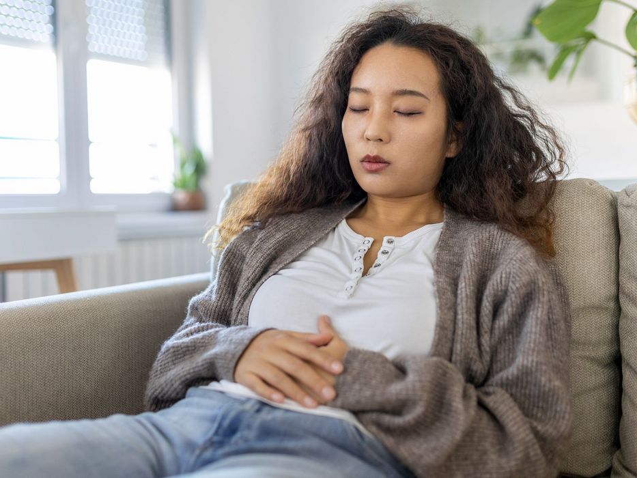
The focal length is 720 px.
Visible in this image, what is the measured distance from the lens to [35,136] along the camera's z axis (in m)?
2.84

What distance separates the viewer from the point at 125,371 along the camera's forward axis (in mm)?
1258

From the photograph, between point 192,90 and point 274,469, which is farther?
point 192,90

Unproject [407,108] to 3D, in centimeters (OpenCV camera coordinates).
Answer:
(15, -21, 117)

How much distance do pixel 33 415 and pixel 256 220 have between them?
497 millimetres

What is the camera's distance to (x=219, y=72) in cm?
343

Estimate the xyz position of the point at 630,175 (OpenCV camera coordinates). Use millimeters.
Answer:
(1233, -249, 2852)

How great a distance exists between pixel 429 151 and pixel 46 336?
69cm

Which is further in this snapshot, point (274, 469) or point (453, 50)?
point (453, 50)

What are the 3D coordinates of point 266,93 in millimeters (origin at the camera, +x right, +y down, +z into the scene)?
(-265, -746, 3696)

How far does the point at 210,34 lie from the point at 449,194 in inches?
95.4

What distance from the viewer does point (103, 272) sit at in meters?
2.93

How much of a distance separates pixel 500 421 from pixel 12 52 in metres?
2.49

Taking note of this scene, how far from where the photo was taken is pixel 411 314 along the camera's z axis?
1.02 meters

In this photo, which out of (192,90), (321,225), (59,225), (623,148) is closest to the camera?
(321,225)

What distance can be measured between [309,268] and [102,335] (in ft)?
1.23

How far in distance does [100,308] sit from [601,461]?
0.84m

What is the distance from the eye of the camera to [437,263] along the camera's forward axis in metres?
1.08

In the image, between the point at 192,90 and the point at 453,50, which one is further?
the point at 192,90

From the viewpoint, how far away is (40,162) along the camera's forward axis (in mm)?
2865

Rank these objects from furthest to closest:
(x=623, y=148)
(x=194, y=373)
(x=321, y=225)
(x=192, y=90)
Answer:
(x=192, y=90)
(x=623, y=148)
(x=321, y=225)
(x=194, y=373)

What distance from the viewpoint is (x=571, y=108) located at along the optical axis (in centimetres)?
291

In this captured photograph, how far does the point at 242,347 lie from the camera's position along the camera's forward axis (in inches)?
39.6
